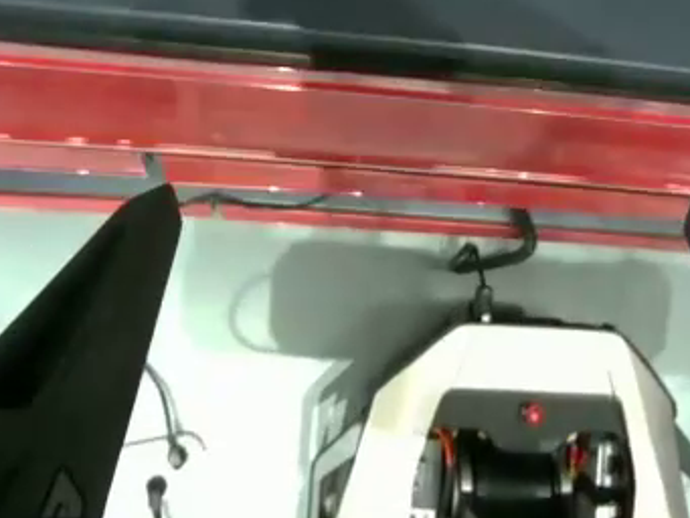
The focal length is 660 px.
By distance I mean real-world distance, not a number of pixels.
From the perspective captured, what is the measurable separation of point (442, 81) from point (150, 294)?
0.096 meters

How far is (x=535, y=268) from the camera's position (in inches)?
42.51

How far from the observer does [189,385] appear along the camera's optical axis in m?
1.088

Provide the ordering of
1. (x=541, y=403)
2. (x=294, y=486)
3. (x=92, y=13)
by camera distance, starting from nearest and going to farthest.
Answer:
1. (x=92, y=13)
2. (x=541, y=403)
3. (x=294, y=486)

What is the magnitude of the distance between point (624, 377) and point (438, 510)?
31.5cm

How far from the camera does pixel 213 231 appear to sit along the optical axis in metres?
1.034

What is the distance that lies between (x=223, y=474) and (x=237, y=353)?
0.214 m

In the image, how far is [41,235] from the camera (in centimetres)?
98.9

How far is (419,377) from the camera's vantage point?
869 millimetres

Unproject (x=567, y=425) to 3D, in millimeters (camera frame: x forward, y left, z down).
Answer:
(893, -308, 229)

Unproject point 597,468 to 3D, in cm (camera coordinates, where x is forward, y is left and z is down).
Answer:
(94.7, -37.1, 30.6)

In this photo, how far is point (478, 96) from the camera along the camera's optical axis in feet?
0.542

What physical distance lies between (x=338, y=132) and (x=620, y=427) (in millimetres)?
859

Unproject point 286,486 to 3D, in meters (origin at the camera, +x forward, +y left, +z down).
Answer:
(1.136, 0.095, 0.384)

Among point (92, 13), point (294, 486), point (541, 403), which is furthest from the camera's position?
point (294, 486)

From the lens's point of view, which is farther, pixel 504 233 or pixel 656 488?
pixel 504 233

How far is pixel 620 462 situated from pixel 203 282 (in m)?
0.675

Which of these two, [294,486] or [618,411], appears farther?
[294,486]

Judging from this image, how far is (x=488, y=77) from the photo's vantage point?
0.560ft

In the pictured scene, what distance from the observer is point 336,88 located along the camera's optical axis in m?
0.163

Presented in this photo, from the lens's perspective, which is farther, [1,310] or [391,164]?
[1,310]

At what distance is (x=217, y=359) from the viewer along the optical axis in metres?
1.081

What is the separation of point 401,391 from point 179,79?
2.458ft
